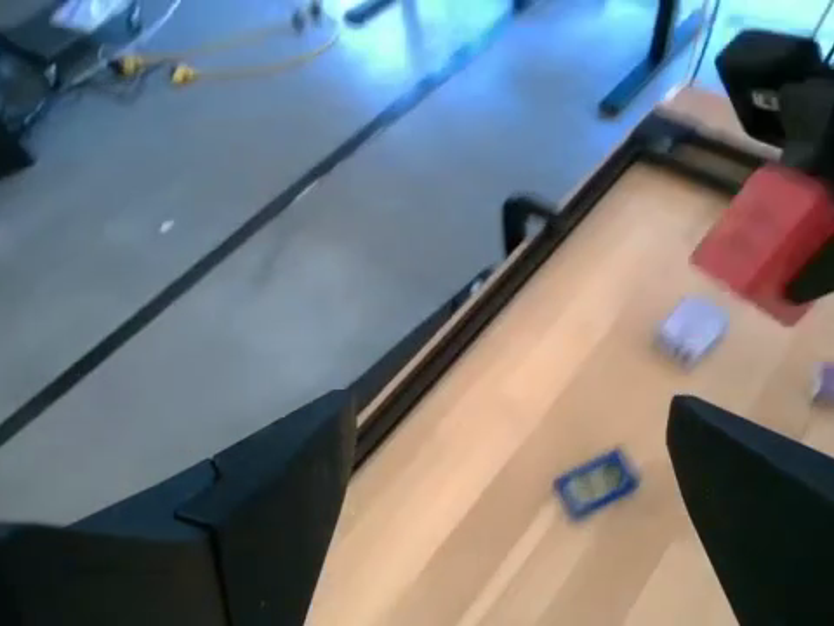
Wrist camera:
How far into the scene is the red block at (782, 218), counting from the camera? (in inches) The red block at (782, 218) sits about 8.1 in away.
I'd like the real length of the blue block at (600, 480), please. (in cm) Looks like 6.1 cm.
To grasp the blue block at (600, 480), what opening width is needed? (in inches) 1.5 in or so.
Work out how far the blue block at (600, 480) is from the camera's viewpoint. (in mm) Depth: 468 mm.
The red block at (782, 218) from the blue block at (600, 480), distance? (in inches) Estimated: 12.4 in.
